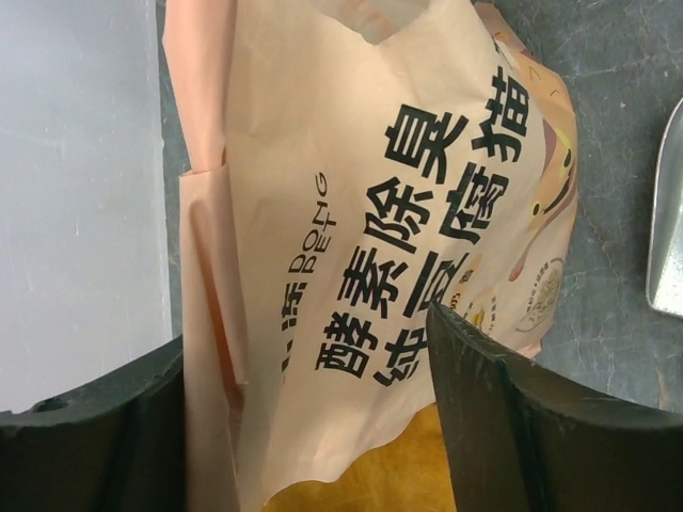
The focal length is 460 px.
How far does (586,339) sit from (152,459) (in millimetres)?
309

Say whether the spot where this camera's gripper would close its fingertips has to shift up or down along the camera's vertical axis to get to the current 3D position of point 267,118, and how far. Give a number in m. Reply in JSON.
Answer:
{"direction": "up", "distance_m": 0.051}

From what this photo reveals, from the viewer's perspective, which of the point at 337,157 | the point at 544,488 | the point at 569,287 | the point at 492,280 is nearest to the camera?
the point at 544,488

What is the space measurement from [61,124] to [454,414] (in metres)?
0.524

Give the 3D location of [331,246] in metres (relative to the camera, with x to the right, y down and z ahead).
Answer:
(-0.003, -0.003, 0.138)

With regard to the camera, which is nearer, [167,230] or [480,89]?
[480,89]

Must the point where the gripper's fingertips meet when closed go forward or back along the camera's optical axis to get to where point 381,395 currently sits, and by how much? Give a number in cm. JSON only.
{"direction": "forward", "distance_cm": 2.6}

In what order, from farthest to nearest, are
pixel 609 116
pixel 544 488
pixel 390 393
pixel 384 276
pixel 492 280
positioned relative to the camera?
1. pixel 609 116
2. pixel 492 280
3. pixel 390 393
4. pixel 384 276
5. pixel 544 488

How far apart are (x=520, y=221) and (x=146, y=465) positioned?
6.84 inches

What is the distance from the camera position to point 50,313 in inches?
19.50

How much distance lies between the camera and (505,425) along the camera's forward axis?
83 mm

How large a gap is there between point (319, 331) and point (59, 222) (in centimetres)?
46.0

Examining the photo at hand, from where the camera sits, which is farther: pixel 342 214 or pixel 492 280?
pixel 492 280

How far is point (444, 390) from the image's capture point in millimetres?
127

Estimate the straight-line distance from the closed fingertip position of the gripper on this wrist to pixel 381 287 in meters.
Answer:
0.020

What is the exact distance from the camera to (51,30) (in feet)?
1.542

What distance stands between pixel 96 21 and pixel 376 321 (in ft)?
1.724

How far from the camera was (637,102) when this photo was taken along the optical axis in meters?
0.280

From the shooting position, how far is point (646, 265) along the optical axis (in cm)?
28.8

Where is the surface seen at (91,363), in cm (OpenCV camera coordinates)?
(-29.4, 12.6, 53.6)

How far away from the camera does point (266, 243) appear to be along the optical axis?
11.2 cm

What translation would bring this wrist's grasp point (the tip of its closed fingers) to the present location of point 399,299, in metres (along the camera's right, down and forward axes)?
(0.023, -0.004, 0.013)

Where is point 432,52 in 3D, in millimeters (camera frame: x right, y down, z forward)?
(28, -63, 143)

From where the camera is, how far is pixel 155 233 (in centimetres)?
58.3

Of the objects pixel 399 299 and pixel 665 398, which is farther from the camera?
pixel 665 398

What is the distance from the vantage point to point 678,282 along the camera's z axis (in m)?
0.259
